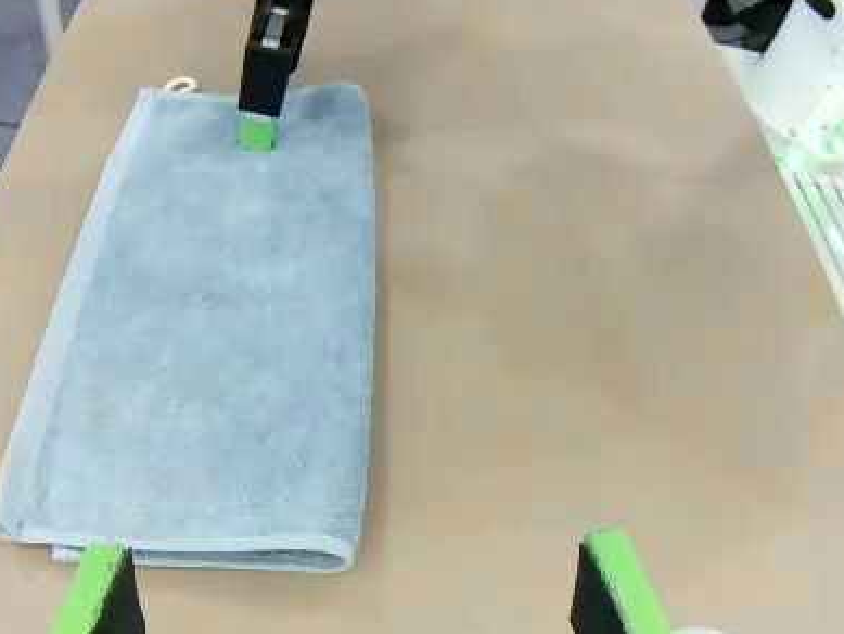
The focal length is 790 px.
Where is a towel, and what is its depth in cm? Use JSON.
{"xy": [196, 415], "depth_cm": 41.0}
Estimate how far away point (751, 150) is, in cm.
58.6
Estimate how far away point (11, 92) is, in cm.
191.5
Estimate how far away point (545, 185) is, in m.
0.54
